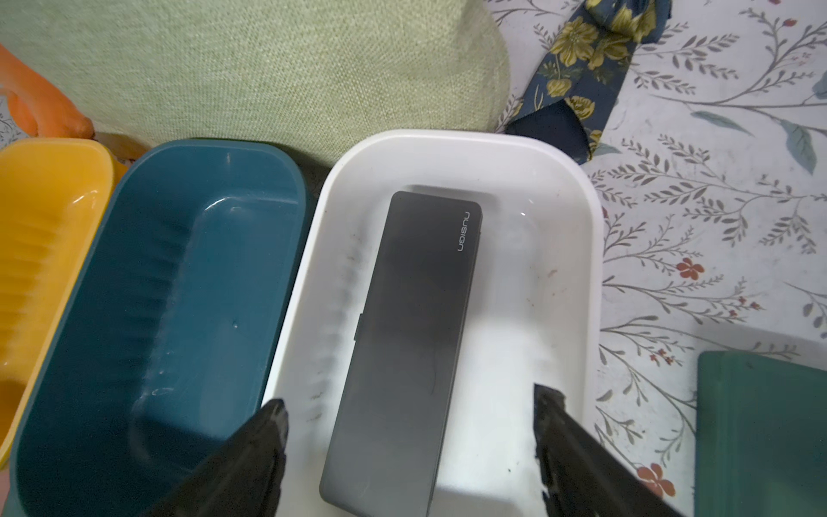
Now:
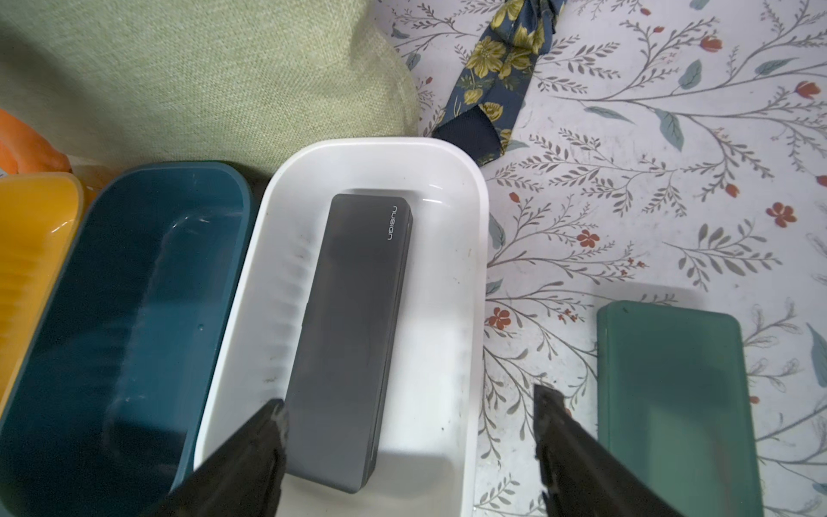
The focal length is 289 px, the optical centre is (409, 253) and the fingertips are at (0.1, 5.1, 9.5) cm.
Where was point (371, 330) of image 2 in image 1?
[437, 350]
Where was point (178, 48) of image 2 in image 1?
[247, 3]
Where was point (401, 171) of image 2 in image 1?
[478, 171]
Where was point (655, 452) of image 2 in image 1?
out of view
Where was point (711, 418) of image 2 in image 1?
out of view
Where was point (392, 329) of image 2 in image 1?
[457, 352]
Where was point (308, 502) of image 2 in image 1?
out of view
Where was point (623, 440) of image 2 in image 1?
[731, 509]
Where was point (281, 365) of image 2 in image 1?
[328, 379]
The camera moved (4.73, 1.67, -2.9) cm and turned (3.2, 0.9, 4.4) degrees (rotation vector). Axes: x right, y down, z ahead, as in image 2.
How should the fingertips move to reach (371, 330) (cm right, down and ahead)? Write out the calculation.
Same point in image 1: (437, 350)
Lens distortion: small
With the camera's turn undone = (437, 350) rotated by (-3.2, -0.9, -4.4) degrees = (441, 366)
Shift in x = 441 − 371 = 70 px
Pixels from centre = 441 − 409 = 32 px
Depth = (focal length × move right − pixels from centre × move ahead) / shift = (289 × 4.73 − 32 × (-2.9)) / 70 = (1366.97 − (-92.8)) / 70 = 1459.77 / 70 = 20.9 cm
Right of the camera ≈ -2.7 cm
Down from the camera ≈ 5.2 cm
Offset = (right, down, depth) − fingertips = (-2.7, 5.2, 20.9) − (0.1, 5.1, 9.5) = (-2.8, 0.1, 11.4) cm
Would the fingertips close on that exact spot? no
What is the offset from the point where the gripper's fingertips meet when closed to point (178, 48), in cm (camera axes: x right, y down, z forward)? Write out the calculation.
Same point in image 1: (247, 3)
Lens distortion: small
With the camera's turn undone = (247, 3) rotated by (-3.2, -0.9, -4.4) degrees = (231, 40)
Shift in x = 231 − 178 = 53 px
Pixels from centre = 231 − 409 = -178 px
Depth = (focal length × move right − pixels from centre × move ahead) / shift = (289 × 4.73 − (-178) × (-2.9)) / 53 = (1366.97 − 516.2) / 53 = 850.77 / 53 = 16.1 cm
Right of the camera ≈ -12.9 cm
Down from the camera ≈ -10.7 cm
Offset = (right, down, depth) − fingertips = (-12.9, -10.7, 16.1) − (0.1, 5.1, 9.5) = (-13.0, -15.8, 6.6) cm
Would the fingertips close on that exact spot? no
